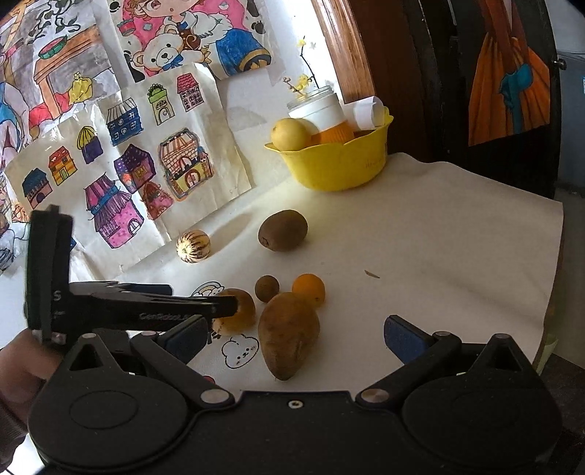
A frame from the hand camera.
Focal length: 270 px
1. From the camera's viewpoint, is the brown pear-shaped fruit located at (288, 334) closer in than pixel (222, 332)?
yes
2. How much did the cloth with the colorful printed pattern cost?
The photo can't tell me what the patterned cloth cost.
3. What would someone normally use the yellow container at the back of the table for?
It is normally used for holding or carrying loose items.
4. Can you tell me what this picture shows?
It shows a pale tabletop with several rounded brown and orange objects on it, a filled yellow container and a colorful patterned cloth behind them, and black gripper-like parts in the foreground.
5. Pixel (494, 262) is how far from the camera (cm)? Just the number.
23.7
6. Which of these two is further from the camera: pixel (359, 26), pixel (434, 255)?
pixel (359, 26)
